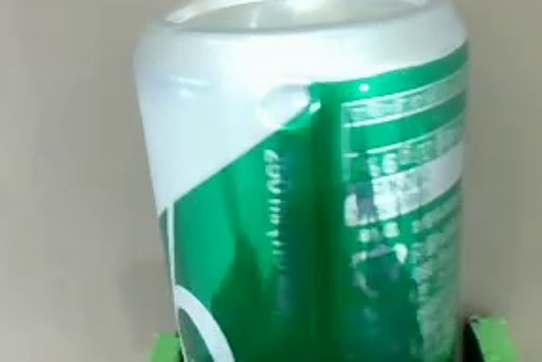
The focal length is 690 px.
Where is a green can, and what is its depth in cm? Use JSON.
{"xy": [319, 222], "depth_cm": 9.5}
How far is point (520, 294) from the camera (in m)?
0.142
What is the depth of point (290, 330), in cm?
9.9
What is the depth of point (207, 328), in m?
0.104
